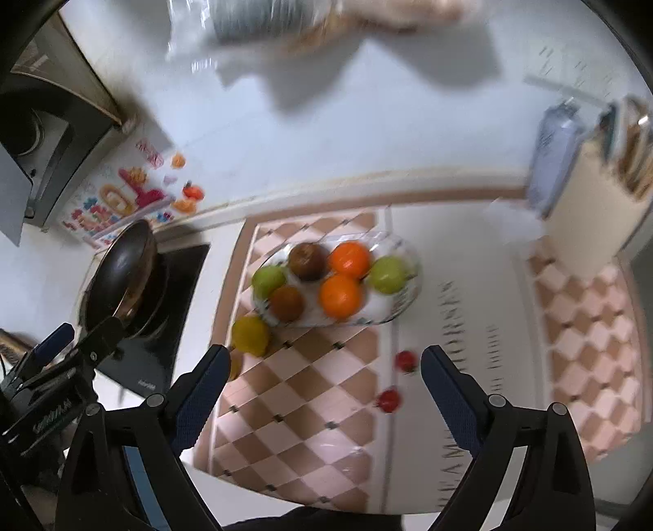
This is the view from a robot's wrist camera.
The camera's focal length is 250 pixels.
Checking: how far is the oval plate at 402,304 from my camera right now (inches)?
13.5 in
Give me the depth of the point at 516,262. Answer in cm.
33.4 cm
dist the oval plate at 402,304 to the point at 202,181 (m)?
0.480 m
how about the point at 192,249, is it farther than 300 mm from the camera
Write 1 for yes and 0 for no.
1
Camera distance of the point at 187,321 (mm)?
476 mm
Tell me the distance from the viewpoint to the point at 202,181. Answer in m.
0.487 m
